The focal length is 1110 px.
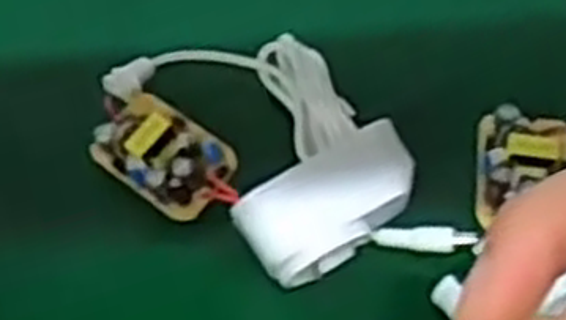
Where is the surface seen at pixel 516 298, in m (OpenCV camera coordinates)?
(0.038, 0.023, 0.190)

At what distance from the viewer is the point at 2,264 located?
21.50 inches

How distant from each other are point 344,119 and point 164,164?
0.08m

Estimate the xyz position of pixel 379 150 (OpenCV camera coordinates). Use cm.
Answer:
(3.6, -0.4, 42.4)

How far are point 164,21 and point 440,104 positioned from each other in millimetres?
199

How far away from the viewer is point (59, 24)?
730mm

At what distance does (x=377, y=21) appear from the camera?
2.312 feet

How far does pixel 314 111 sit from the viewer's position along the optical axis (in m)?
0.49

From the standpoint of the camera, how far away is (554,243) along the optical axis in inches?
7.70

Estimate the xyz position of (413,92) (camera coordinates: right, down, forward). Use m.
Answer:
(0.076, -0.040, 0.664)

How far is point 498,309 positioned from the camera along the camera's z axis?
0.19 m

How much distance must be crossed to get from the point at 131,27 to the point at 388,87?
0.18 meters

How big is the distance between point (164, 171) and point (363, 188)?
8.7 cm

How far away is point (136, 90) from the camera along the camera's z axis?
1.607 feet

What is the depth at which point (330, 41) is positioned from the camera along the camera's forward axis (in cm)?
72.0

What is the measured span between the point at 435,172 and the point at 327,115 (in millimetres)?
150

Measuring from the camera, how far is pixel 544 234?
0.641 feet

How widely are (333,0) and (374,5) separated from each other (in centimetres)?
2.6
